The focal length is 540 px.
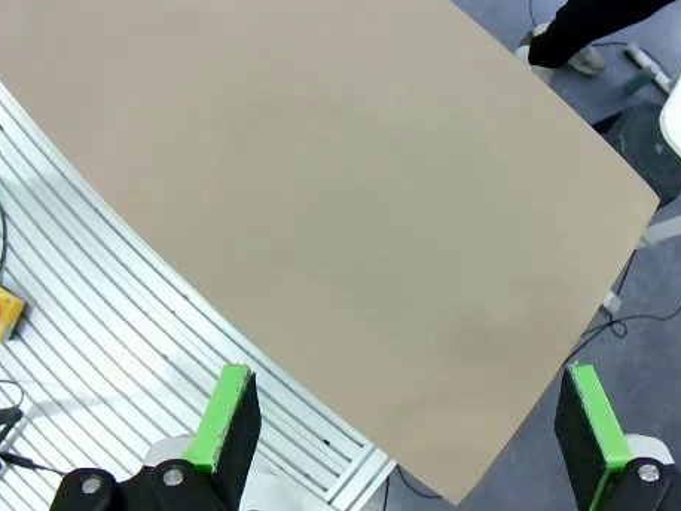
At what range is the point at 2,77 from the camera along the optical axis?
26.76 inches

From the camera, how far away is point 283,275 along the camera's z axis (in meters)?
0.69

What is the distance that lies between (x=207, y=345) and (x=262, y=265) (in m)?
0.19

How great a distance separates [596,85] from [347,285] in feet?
5.57

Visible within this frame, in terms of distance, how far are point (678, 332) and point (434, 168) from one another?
1.54 m

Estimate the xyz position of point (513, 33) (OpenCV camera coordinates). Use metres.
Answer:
(0.646, -0.845, 1.850)

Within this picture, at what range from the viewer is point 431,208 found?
737 mm

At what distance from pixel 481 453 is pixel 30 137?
875 millimetres

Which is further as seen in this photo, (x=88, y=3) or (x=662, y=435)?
(x=662, y=435)

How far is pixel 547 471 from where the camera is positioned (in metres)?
1.58

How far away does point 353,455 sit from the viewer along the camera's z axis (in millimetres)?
798

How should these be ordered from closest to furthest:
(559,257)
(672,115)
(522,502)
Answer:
(559,257) < (672,115) < (522,502)

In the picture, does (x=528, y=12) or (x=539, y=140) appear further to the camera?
(x=528, y=12)

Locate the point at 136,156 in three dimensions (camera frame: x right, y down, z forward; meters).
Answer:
(-0.280, -0.132, 0.692)

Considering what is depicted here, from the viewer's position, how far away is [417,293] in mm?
714

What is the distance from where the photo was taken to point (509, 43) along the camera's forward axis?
6.037 feet

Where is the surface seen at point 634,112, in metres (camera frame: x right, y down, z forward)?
(0.855, -0.420, 1.375)

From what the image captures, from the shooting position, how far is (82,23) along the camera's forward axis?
71.2 centimetres

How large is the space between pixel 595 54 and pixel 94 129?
187.9cm

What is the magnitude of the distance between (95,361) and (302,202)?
410 millimetres

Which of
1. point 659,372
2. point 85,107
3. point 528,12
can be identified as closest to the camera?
point 85,107

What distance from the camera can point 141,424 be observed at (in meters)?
0.76

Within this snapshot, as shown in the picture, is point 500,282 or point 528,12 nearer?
point 500,282
